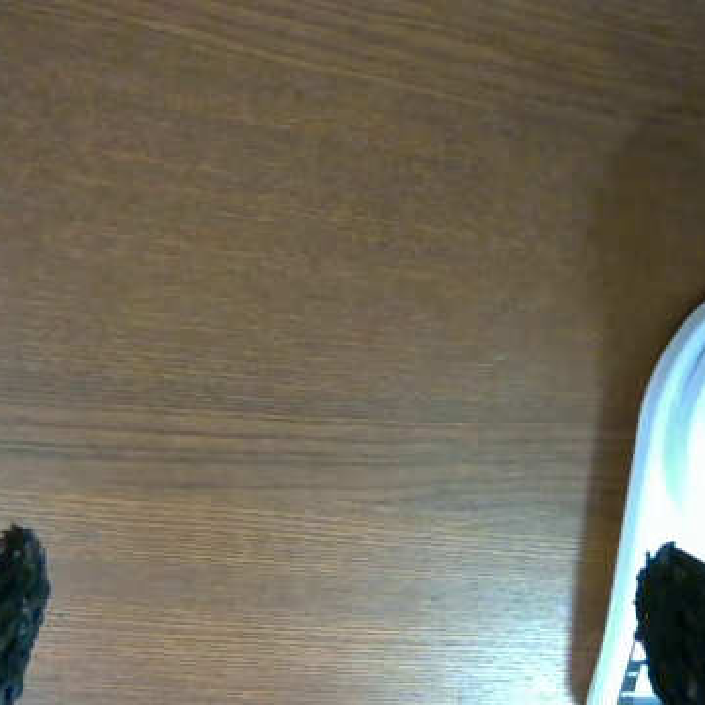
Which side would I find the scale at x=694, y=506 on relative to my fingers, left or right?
Right, no doubt.

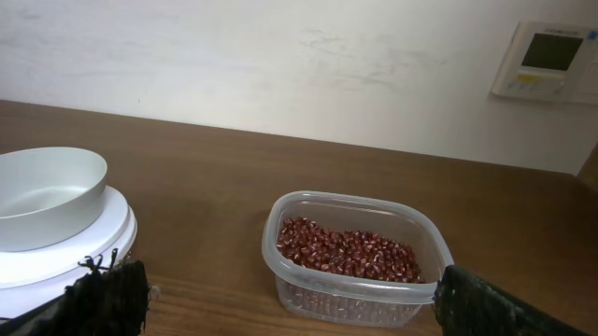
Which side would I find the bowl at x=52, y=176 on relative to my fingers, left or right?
Left, no doubt.

